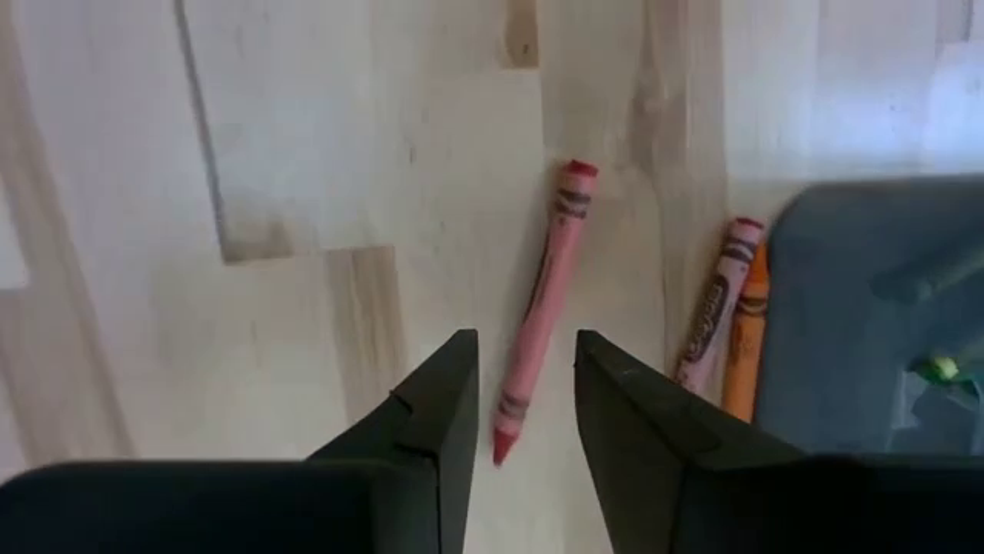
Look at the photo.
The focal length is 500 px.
(1) Using column numbers that increase to the right, is the column of the red crayon located at (572, 200) the smaller number compared with the orange crayon located at (754, 300)?
A) yes
B) no
Solution: A
(2) If you rotated the image a full 360 degrees, which side of the red crayon located at (572, 200) would the orange crayon located at (754, 300) be on, right or left?
A) right
B) left
Solution: A
